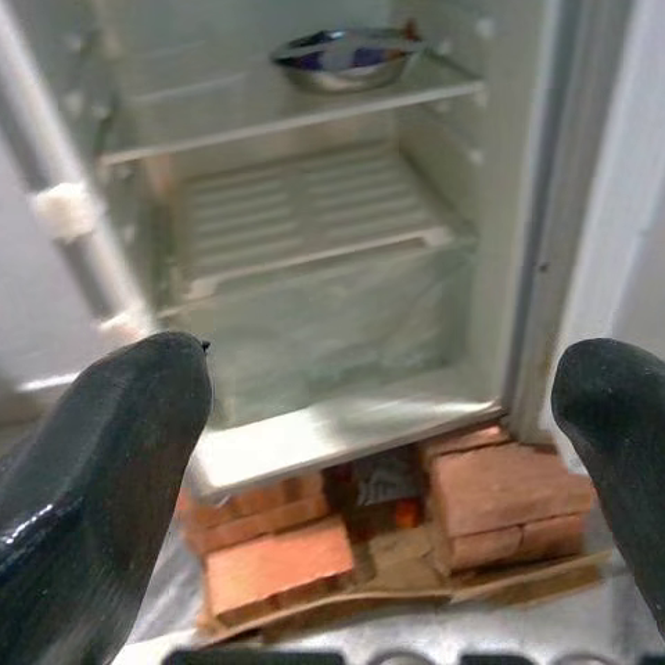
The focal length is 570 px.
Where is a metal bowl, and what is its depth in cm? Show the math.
Pixel: (347, 58)
Edges: (281, 67), (421, 52)
Apparent size = √((421 − 281)² + (67 − 52)²) = 141 px
True size ≈ 13.8 cm
Depth = focal length × true size / apparent size = 570 × 13.8 / 141 = 55.8 cm
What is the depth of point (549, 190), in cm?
52.1
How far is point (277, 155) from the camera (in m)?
0.82
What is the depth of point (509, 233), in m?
0.59
